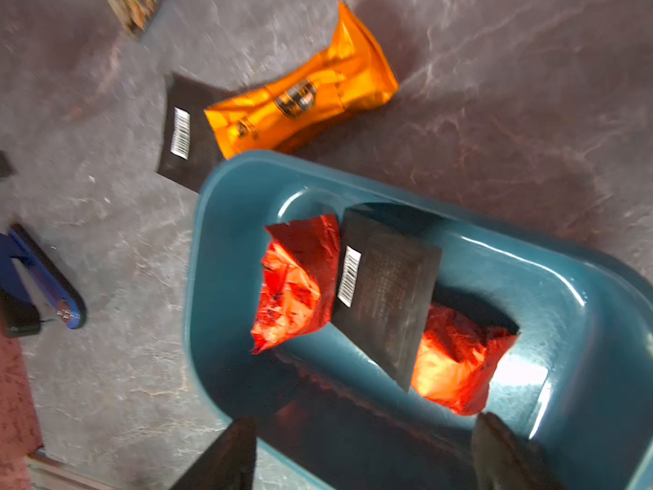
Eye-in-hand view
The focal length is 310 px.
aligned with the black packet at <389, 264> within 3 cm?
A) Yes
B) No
A) Yes
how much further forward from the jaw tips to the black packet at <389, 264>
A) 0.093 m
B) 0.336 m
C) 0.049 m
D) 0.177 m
A) 0.093 m
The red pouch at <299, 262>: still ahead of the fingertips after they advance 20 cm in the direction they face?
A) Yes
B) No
B) No
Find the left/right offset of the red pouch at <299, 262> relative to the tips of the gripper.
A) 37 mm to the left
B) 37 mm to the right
A) 37 mm to the left
